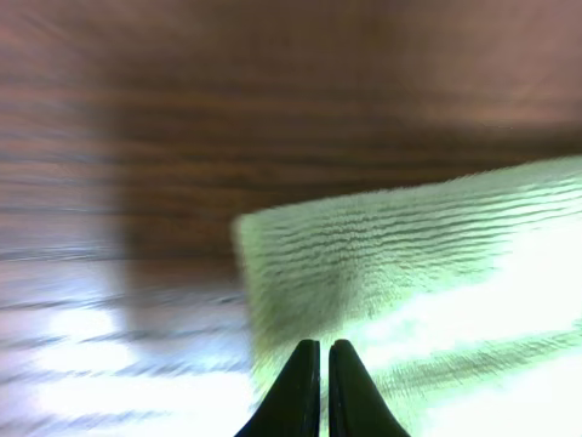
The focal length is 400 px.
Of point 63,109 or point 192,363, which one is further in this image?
point 192,363

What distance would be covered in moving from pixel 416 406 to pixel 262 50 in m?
0.114

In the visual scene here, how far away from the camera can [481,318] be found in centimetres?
11.8

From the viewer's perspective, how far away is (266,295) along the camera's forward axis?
0.100m

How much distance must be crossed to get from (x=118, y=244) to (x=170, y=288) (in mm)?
18

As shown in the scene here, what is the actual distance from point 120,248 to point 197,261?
2.0 cm

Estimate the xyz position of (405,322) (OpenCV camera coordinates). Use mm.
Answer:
(33, 30, 110)

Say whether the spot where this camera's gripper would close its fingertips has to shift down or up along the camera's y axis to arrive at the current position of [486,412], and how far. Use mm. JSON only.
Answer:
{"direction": "down", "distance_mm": 31}

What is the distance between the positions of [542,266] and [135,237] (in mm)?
124

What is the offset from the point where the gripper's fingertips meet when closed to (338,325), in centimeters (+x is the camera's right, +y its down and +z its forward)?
(0.6, -0.6, 0.8)

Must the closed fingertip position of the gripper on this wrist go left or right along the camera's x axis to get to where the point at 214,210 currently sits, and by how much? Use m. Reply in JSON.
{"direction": "left", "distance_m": 0.028}

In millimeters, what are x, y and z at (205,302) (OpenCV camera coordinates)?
(-25, 25, 118)

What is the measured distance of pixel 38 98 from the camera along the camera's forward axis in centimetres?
9.9

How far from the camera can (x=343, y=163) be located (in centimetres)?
11.8

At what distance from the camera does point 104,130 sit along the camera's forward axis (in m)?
0.103

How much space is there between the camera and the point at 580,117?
133 millimetres

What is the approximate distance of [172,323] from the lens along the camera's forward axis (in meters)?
0.117

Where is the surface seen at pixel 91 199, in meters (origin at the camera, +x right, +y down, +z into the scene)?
(-0.051, -0.005, 0.106)

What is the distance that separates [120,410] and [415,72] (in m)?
0.134

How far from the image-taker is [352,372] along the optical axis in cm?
7.4

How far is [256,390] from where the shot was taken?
120mm

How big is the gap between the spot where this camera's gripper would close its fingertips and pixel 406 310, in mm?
30

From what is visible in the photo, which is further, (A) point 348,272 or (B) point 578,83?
(B) point 578,83

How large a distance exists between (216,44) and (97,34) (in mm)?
28
